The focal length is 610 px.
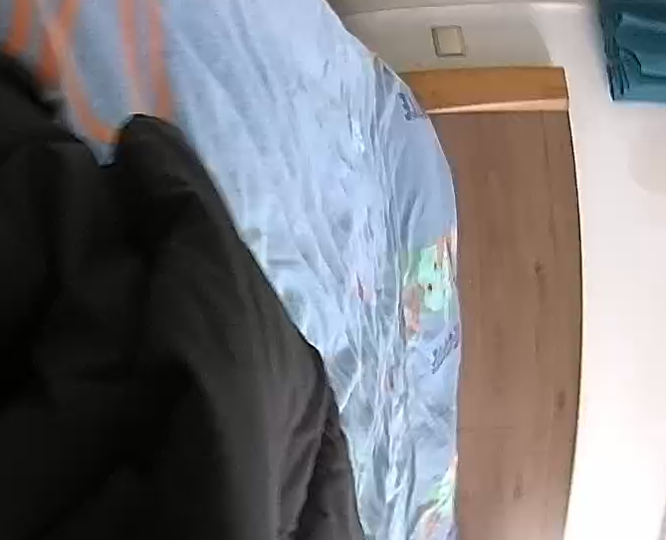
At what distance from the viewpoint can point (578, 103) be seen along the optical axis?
5.349 feet

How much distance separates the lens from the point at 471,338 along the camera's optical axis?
1719mm

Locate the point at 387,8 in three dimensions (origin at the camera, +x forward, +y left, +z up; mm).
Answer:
(1677, -198, 765)

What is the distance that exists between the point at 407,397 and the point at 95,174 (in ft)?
3.606

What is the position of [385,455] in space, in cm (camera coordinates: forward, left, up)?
(66.3, -6.3, -20.3)

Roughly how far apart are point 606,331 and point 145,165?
181.6cm

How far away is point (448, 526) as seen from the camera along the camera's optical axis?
59.68 inches

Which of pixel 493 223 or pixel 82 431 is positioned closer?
pixel 82 431

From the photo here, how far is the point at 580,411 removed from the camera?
1743 millimetres

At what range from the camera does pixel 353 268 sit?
0.535 meters

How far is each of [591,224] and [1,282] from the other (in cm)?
178.7

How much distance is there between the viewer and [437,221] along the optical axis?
1.371 metres

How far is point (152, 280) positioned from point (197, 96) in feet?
0.492

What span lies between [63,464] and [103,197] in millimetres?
50

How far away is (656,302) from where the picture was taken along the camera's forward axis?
1.675 m

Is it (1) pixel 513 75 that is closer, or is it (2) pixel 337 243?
(2) pixel 337 243

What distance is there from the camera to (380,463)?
611 mm

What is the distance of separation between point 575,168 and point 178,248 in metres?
1.721

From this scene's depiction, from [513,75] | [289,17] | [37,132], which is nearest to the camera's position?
[37,132]

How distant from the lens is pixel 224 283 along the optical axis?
100 millimetres

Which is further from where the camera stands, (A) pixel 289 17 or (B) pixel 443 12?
(B) pixel 443 12

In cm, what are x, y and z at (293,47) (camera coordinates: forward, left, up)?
(42.3, 2.0, 16.1)

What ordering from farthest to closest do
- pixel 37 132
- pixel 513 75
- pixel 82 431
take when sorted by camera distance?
pixel 513 75, pixel 37 132, pixel 82 431
